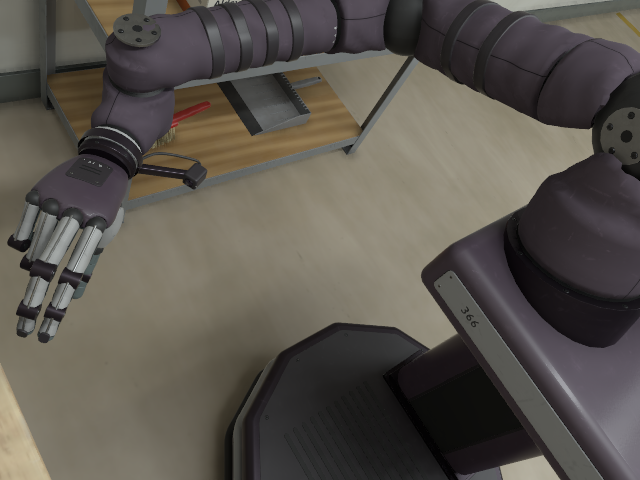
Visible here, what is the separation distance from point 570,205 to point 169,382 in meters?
1.029

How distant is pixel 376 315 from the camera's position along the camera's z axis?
1592 millimetres

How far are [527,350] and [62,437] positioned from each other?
3.272 feet

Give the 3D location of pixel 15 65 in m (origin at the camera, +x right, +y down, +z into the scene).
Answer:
(-0.795, -0.456, 1.389)

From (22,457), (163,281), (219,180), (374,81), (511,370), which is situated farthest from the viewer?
(374,81)

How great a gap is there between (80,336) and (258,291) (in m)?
0.462

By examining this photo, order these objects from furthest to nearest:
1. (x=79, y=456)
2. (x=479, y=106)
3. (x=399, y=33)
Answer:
1. (x=479, y=106)
2. (x=79, y=456)
3. (x=399, y=33)

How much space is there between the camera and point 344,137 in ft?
5.856

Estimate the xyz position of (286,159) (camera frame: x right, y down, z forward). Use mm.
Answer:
(-104, -250, 1653)

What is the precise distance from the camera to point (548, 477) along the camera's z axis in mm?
1545

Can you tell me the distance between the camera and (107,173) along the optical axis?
52.8cm

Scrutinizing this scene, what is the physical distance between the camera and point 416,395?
1.140m

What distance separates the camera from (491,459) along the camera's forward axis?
3.384 feet

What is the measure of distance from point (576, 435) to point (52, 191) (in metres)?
0.540

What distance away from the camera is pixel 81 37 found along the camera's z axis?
56.27 inches

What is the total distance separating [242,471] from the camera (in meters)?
1.055

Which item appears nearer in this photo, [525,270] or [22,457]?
[22,457]

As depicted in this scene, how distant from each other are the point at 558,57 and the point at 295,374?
804 millimetres

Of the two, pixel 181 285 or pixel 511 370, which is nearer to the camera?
pixel 511 370

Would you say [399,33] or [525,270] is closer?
[525,270]

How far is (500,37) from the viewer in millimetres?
563

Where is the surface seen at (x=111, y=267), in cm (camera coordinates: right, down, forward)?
(-52.6, 6.9, 134.2)

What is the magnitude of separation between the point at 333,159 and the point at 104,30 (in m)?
0.957
